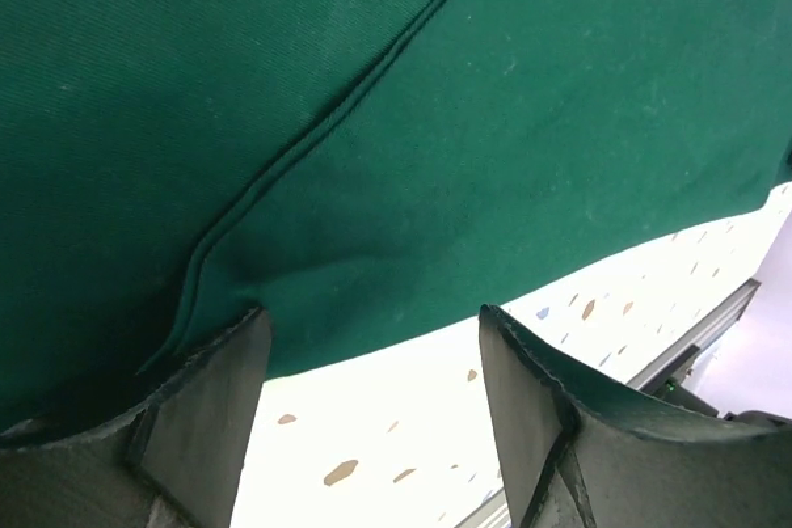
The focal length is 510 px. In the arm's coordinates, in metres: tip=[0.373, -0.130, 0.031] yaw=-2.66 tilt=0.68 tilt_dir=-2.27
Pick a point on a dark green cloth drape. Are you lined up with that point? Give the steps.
Dark green cloth drape: pixel (303, 112)
Going straight down, the gripper lands at: (345, 284)
Error right in the image ≈ -0.007 m
Error up in the image ≈ 0.057 m
Image right, in the arm's axes = (cos(yaw), sin(yaw)) = (cos(-2.66), sin(-2.66)) = (-0.886, -0.463)
Image up, in the arm's axes = (-sin(yaw), cos(yaw)) = (0.463, -0.886)
Move = error right * image right + error up * image up = -0.007 * (-0.886, -0.463) + 0.057 * (0.463, -0.886) = (0.033, -0.047) m
Target = tip + move = (0.373, -0.130) + (0.033, -0.047) = (0.406, -0.177) m
Distance to move = sqrt(0.033^2 + (-0.047)^2) = 0.057 m
Lined up (within 0.02 m)? 0.057 >= 0.02, so no
